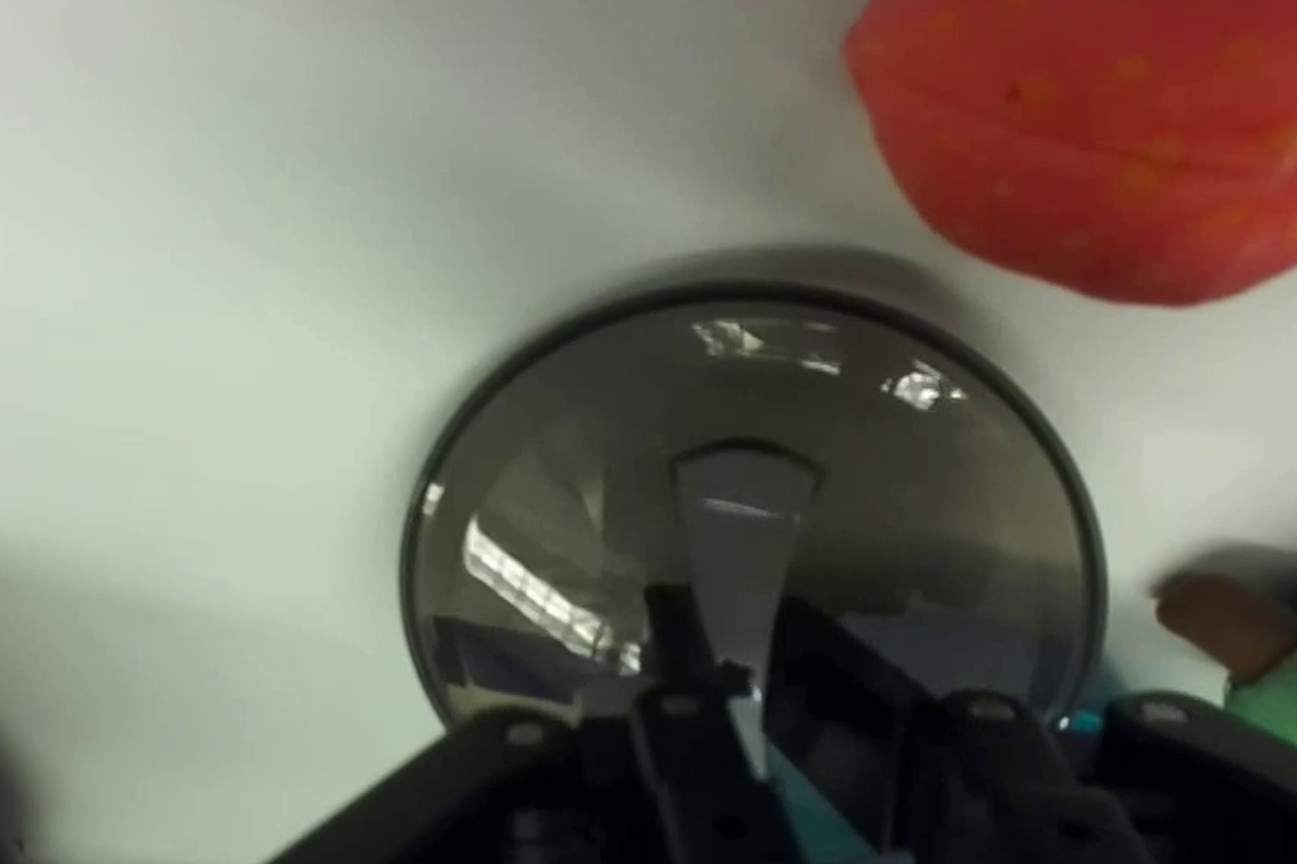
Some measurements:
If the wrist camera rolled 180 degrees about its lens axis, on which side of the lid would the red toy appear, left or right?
left
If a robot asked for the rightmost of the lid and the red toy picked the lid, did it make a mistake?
yes
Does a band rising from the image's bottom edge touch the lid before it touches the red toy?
yes
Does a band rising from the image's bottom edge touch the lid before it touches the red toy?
yes
